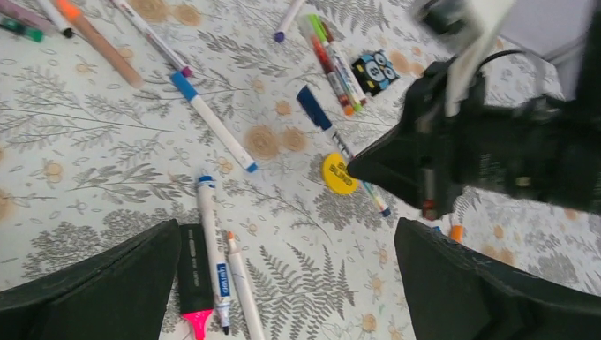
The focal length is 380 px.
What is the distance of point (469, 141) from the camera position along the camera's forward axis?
0.239m

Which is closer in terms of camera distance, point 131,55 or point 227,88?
point 131,55

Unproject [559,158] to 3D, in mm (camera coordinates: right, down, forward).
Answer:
(143, -6, 211)

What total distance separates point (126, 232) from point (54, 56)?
16.7cm

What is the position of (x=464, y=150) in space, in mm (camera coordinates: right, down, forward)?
(104, -12, 241)

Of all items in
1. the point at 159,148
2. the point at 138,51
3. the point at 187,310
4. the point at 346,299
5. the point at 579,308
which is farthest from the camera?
the point at 346,299

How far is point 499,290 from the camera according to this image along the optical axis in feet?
0.255

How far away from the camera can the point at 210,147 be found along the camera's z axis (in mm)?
372

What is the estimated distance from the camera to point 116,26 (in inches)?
14.36

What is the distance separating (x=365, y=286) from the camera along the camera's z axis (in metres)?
0.409

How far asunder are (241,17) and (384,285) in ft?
1.149

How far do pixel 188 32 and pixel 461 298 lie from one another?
39.1 centimetres

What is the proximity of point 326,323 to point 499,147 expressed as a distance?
23.7cm

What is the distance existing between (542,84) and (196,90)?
2.490 ft

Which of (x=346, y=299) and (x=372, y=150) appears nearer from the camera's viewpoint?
(x=372, y=150)

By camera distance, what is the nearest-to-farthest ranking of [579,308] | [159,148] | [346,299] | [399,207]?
[579,308] < [159,148] < [346,299] < [399,207]

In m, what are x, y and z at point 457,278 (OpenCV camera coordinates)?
(0.039, 0.027, 0.094)

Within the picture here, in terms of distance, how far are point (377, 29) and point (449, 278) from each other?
539mm

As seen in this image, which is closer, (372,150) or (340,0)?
(372,150)

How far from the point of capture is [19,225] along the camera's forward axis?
0.893 ft

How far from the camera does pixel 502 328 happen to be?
7.4 cm

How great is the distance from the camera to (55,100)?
31.4 centimetres

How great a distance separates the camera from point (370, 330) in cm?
39.3
